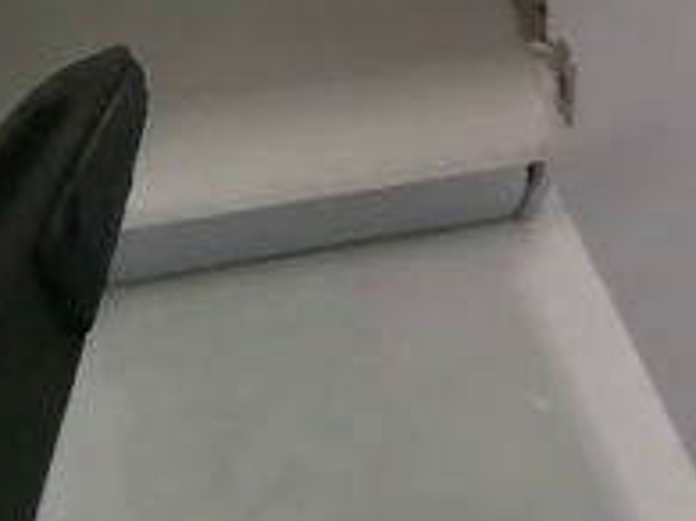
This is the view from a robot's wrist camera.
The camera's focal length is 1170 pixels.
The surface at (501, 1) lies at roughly 76.2 cm from the camera.
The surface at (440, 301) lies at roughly 80.7 cm from the camera.
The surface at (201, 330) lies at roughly 82.7 cm from the camera.
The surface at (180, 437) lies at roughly 79.2 cm from the camera.
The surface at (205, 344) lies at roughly 82.1 cm from the camera.
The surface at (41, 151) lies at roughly 10.6 cm from the camera.
